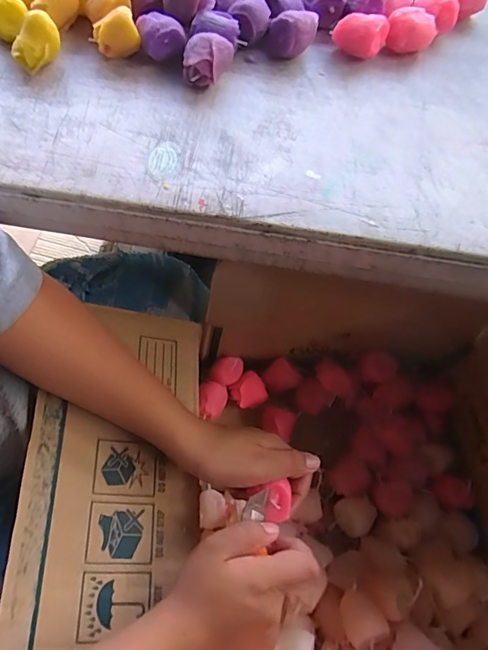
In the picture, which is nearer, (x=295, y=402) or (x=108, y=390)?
(x=108, y=390)

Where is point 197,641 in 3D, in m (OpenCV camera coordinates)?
(-0.034, 0.217, 0.325)

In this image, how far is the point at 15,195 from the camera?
0.313 metres

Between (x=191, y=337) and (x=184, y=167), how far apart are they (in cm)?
19.9

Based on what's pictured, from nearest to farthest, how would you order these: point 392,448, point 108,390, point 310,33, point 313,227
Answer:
point 313,227, point 108,390, point 310,33, point 392,448

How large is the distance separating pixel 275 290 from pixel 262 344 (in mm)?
122

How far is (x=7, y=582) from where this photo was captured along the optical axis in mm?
333

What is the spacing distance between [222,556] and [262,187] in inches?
10.75

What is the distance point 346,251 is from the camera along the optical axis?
0.334m

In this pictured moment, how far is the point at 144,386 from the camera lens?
1.200 feet

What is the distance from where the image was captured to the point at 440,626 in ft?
1.543

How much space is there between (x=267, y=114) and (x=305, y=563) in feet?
1.140

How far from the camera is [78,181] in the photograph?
0.316 meters

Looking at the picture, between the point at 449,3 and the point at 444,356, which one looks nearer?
the point at 449,3

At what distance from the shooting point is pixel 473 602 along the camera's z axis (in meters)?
0.488

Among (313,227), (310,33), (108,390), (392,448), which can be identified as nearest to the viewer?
(313,227)

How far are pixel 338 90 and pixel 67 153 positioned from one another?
0.793 feet

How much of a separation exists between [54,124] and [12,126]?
34 millimetres

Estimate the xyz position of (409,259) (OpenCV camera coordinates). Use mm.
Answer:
(115, -48, 337)

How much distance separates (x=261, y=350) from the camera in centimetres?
55.7

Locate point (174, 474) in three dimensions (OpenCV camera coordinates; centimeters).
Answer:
(-6.5, 13.4, 41.4)

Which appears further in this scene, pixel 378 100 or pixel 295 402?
pixel 295 402

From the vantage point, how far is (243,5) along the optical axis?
383 millimetres
